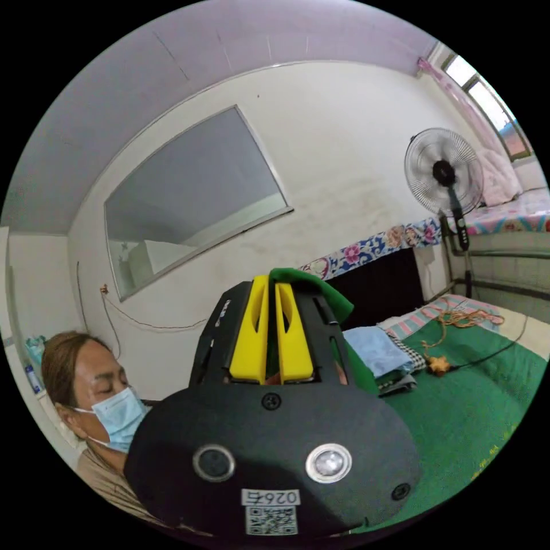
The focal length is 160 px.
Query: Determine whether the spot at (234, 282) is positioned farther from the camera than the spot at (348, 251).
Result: Yes
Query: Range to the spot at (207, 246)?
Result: Approx. 1.50 m
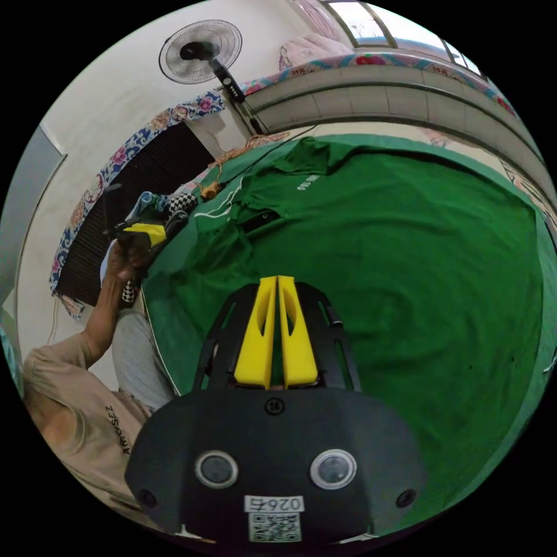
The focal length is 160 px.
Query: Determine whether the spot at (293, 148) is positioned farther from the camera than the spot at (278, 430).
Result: Yes
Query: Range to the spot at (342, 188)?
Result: Approx. 0.30 m
